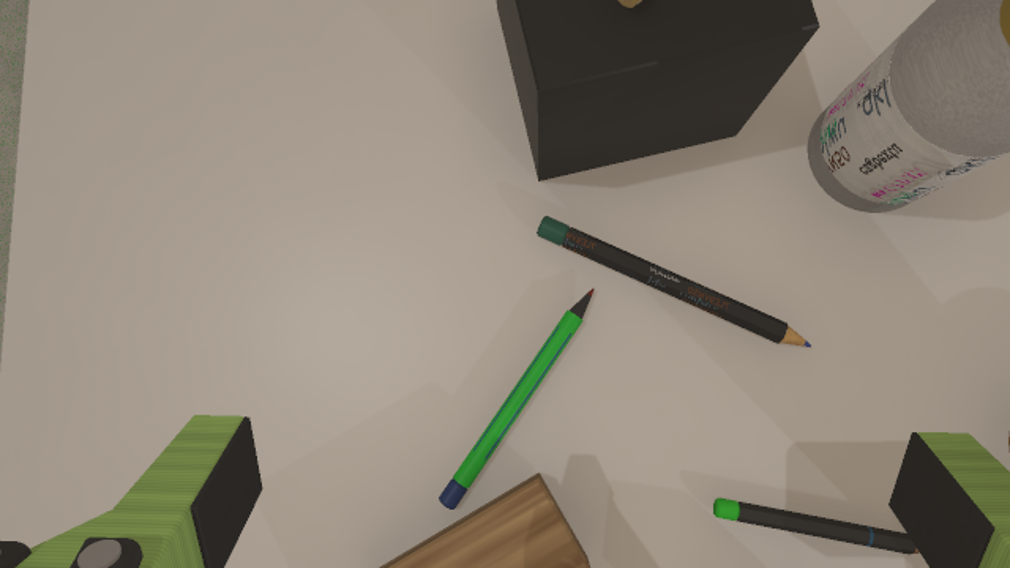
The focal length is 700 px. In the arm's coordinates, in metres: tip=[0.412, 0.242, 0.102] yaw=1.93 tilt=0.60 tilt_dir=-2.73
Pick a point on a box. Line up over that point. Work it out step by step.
Box: at (644, 73)
Going straight down, the gripper lands at: (553, 417)
Gap right in the image ≈ 0.026 m
Gap up in the image ≈ 0.113 m
Image right, in the arm's axes = (cos(yaw), sin(yaw)) = (cos(1.93), sin(1.93)) = (-0.352, 0.936)
Image up, in the arm's axes = (-sin(yaw), cos(yaw)) = (-0.936, -0.352)
Move = gap right * image right + gap up * image up = 0.026 * (-0.352, 0.936) + 0.113 * (-0.936, -0.352) = (-0.115, -0.015) m
New position = tip + move = (0.412, 0.242) + (-0.115, -0.015) = (0.297, 0.227) m
Length of the move = sqrt((-0.115)^2 + (-0.015)^2) = 0.116 m
Already lined up (within 0.02 m)? 0.116 >= 0.02, so no
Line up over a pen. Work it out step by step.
Pen: at (513, 404)
Going straight down, the gripper lands at: (553, 417)
Gap right in the image ≈ -0.017 m
Gap up in the image ≈ 0.005 m
Image right, in the arm's axes = (cos(yaw), sin(yaw)) = (cos(1.93), sin(1.93)) = (-0.352, 0.936)
Image up, in the arm's axes = (-sin(yaw), cos(yaw)) = (-0.936, -0.352)
Move = gap right * image right + gap up * image up = -0.017 * (-0.352, 0.936) + 0.005 * (-0.936, -0.352) = (0.001, -0.018) m
New position = tip + move = (0.412, 0.242) + (0.001, -0.018) = (0.413, 0.224) m
Length of the move = sqrt(0.001^2 + (-0.018)^2) = 0.018 m
Already lined up (within 0.02 m)? 0.018 < 0.02, so yes
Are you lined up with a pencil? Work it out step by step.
Pencil: at (669, 283)
Going straight down, the gripper lands at: (553, 417)
Gap right in the image ≈ 0.048 m
Gap up in the image ≈ 0.058 m
Image right, in the arm's axes = (cos(yaw), sin(yaw)) = (cos(1.93), sin(1.93)) = (-0.352, 0.936)
Image up, in the arm's axes = (-sin(yaw), cos(yaw)) = (-0.936, -0.352)
Move = gap right * image right + gap up * image up = 0.048 * (-0.352, 0.936) + 0.058 * (-0.936, -0.352) = (-0.071, 0.025) m
New position = tip + move = (0.412, 0.242) + (-0.071, 0.025) = (0.341, 0.267) m
Length of the move = sqrt((-0.071)^2 + 0.025^2) = 0.075 m
Lined up (within 0.02 m)? 0.075 >= 0.02, so no
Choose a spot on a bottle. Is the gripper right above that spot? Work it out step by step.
Bottle: at (919, 109)
Going straight down, the gripper lands at: (553, 417)
Gap right in the image ≈ 0.117 m
Gap up in the image ≈ 0.104 m
Image right, in the arm's axes = (cos(yaw), sin(yaw)) = (cos(1.93), sin(1.93)) = (-0.352, 0.936)
Image up, in the arm's axes = (-sin(yaw), cos(yaw)) = (-0.936, -0.352)
Move = gap right * image right + gap up * image up = 0.117 * (-0.352, 0.936) + 0.104 * (-0.936, -0.352) = (-0.139, 0.073) m
New position = tip + move = (0.412, 0.242) + (-0.139, 0.073) = (0.273, 0.315) m
Length of the move = sqrt((-0.139)^2 + 0.073^2) = 0.157 m
Lined up (within 0.02 m)? 0.157 >= 0.02, so no
